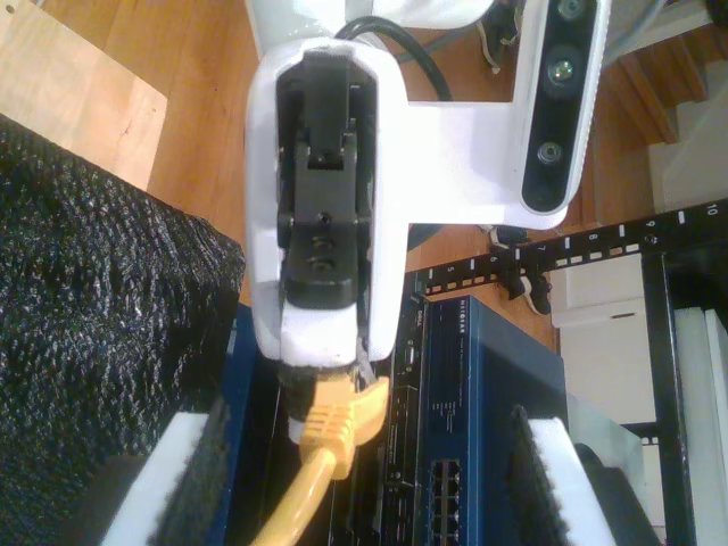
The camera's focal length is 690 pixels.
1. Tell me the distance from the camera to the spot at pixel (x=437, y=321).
It's 62.6cm away.
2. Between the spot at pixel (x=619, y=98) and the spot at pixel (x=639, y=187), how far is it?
My estimate is 51.6cm.
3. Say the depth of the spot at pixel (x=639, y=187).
The depth is 398.7cm.
